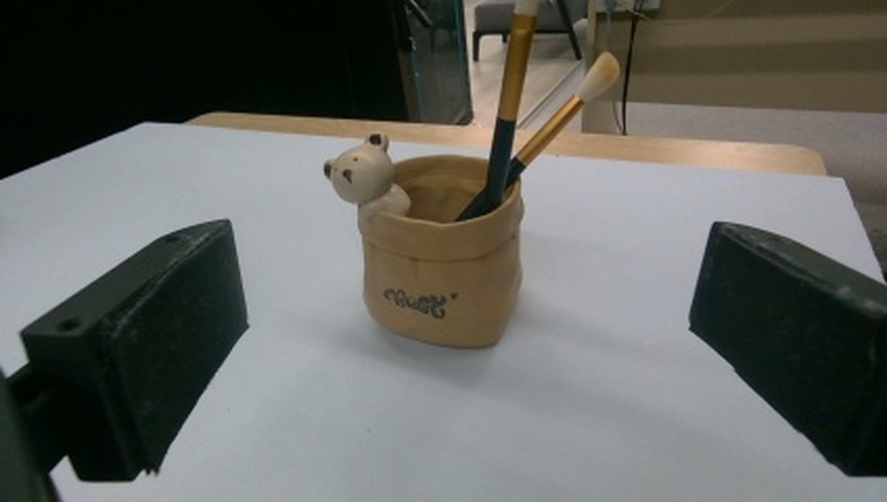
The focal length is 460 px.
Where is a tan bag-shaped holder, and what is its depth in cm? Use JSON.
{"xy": [442, 266], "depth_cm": 20.0}
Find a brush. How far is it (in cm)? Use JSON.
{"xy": [601, 76], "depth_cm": 18.5}
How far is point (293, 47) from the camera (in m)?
1.478
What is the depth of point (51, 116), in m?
1.089
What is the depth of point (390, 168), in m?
0.198
